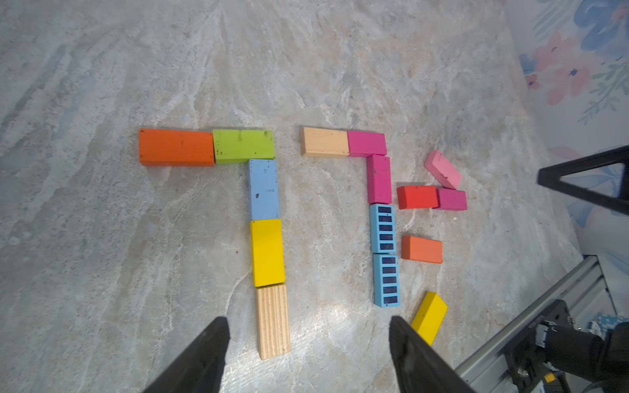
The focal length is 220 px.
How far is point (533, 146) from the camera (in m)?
0.47
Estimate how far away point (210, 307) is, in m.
0.21
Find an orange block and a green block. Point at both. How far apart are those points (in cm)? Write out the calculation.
Orange block: pixel (176, 147), depth ~ 20.5 cm
Green block: pixel (243, 145), depth ~ 22.8 cm
Gap in the image plane ~ 5.7 cm
Depth gap = 22.8 - 20.5 = 2.3 cm
Straight-line distance = sqrt(gap in the image plane**2 + depth gap**2) = sqrt(5.7**2 + 2.3**2) = 6.1 cm
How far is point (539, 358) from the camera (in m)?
0.36
